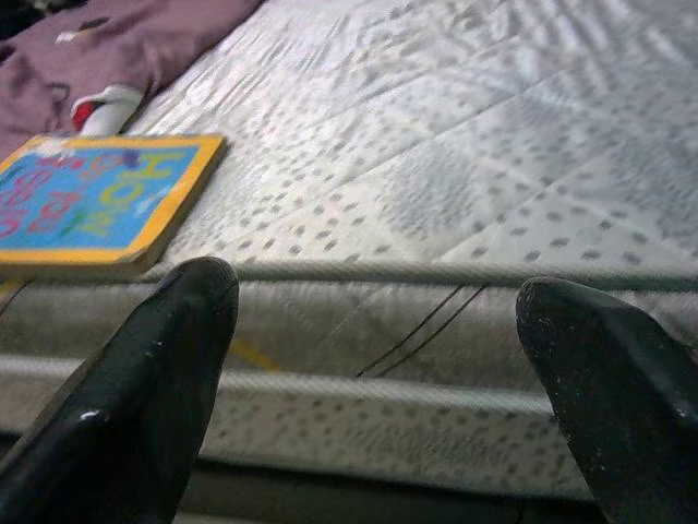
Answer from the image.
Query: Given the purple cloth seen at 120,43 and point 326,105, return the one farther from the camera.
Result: purple cloth seen at 120,43
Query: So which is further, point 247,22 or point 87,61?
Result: point 247,22
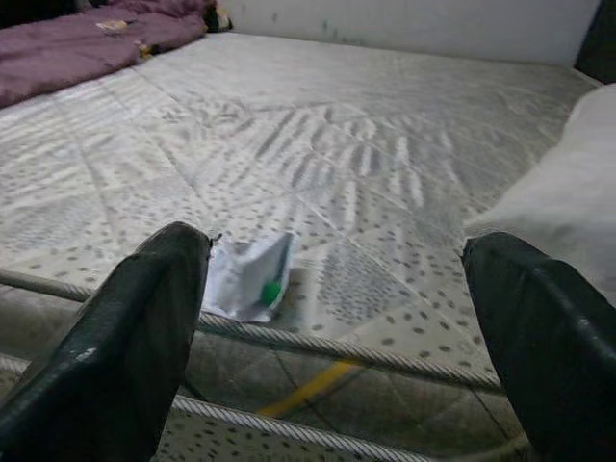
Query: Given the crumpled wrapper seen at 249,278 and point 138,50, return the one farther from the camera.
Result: point 138,50
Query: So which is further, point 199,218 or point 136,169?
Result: point 136,169
